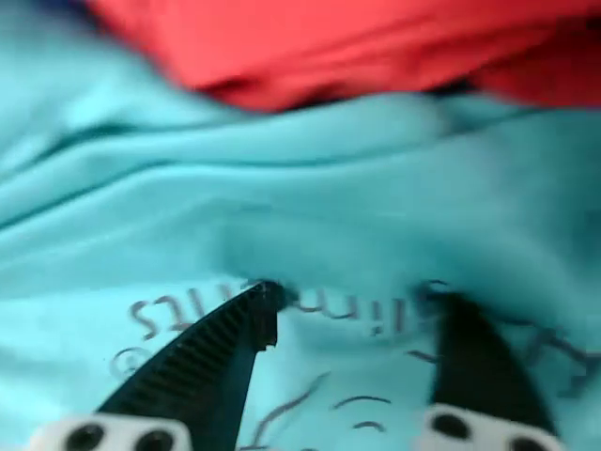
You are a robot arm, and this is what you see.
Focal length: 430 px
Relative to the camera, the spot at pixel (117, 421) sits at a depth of 7.5 cm.
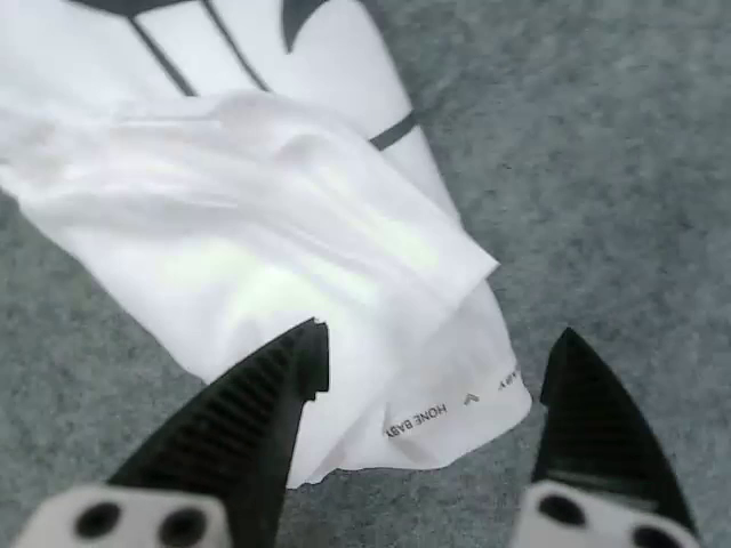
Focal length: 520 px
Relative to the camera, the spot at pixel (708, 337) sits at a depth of 22.0 cm.
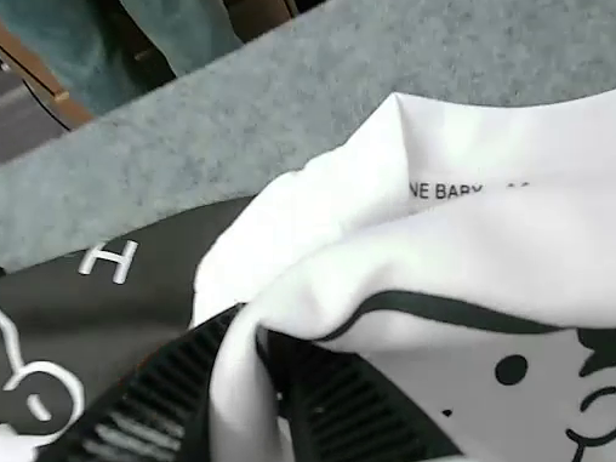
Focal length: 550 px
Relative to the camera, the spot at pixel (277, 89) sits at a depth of 27.1 cm.
